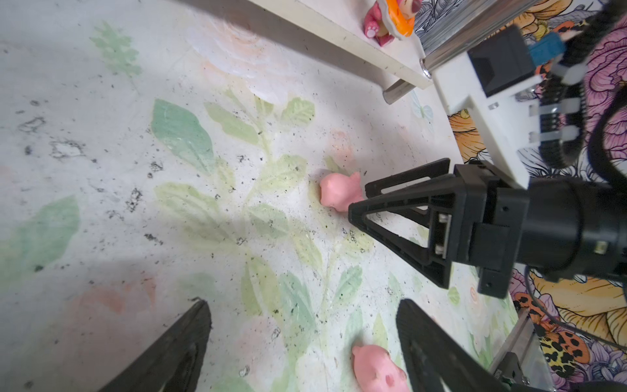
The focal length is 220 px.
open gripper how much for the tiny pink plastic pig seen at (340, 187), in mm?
40 mm.
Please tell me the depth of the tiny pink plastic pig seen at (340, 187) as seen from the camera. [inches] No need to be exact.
8 in.
